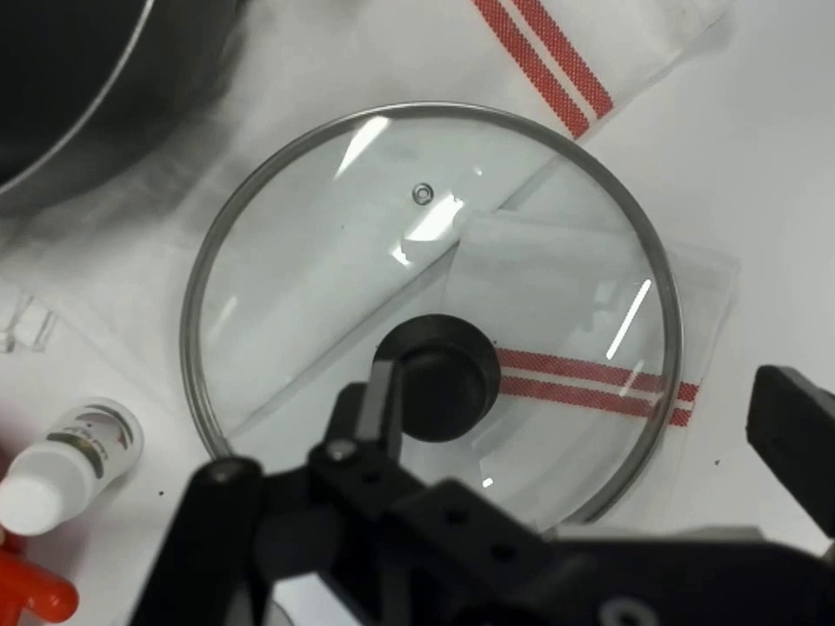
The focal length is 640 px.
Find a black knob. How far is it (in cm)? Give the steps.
Location: (442, 350)
Endpoints: (420, 316), (465, 433)
Span in the image = √((465 − 420)² + (433 − 316)²) = 125 px
True span ≈ 5.7 cm
Depth = focal length × true span / span in the image = 640 × 5.7 / 125 = 29.2 cm
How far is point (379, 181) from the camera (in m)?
0.308
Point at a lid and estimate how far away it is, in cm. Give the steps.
Location: (430, 209)
Endpoints: (199, 253), (679, 352)
Span in the image = √((679 − 199)² + (352 − 253)²) = 490 px
True span ≈ 24.3 cm
Depth = focal length × true span / span in the image = 640 × 24.3 / 490 = 31.7 cm
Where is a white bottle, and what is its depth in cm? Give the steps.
Location: (67, 466)
Endpoints: (40, 440), (93, 499)
Span in the image = √((93 − 40)² + (499 − 440)²) = 79 px
True span ≈ 3.5 cm
Depth = focal length × true span / span in the image = 640 × 3.5 / 79 = 28.4 cm
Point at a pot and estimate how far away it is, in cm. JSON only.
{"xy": [48, 85], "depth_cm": 29.2}
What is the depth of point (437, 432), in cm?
27.0
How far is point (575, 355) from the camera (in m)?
0.333
